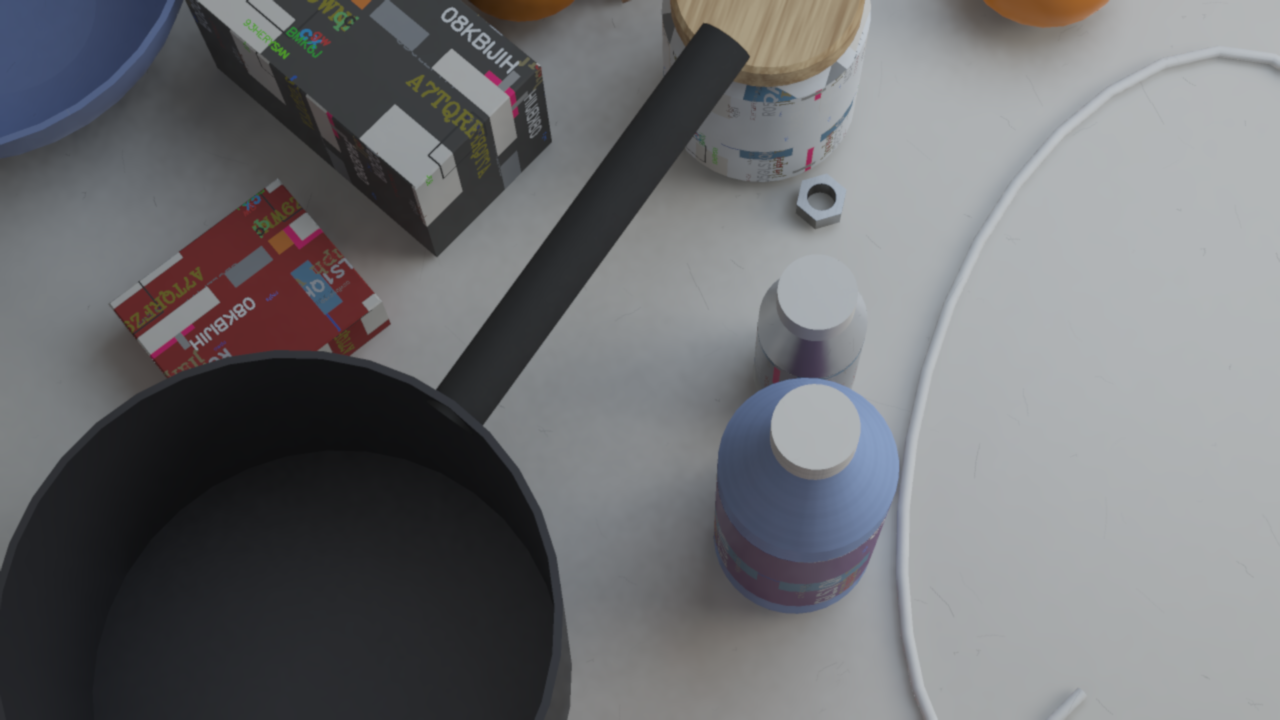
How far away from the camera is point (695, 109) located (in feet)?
2.451

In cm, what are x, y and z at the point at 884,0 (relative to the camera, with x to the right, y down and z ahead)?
(10.9, -16.0, 91.3)

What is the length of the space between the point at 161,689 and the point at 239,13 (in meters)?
0.274

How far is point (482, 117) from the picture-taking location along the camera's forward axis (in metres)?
0.817

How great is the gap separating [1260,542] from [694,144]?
0.933ft

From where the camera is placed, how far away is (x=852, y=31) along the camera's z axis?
795mm

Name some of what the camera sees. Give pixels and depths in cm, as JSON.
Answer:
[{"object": "box", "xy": [252, 291], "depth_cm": 84.4}]

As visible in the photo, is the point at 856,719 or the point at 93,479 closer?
the point at 93,479

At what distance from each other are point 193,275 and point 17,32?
0.159 m

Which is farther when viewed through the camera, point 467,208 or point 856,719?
point 467,208

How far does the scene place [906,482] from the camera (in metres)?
0.837

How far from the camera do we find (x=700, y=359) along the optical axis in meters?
0.861

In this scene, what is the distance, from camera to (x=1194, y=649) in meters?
0.818

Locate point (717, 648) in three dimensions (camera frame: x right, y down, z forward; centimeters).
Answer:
(3.1, 11.5, 82.2)

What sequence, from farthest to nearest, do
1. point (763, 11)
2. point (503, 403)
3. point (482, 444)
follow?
point (503, 403)
point (763, 11)
point (482, 444)

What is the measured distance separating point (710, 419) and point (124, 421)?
0.793 feet

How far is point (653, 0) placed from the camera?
915 millimetres

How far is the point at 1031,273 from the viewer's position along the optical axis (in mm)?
870
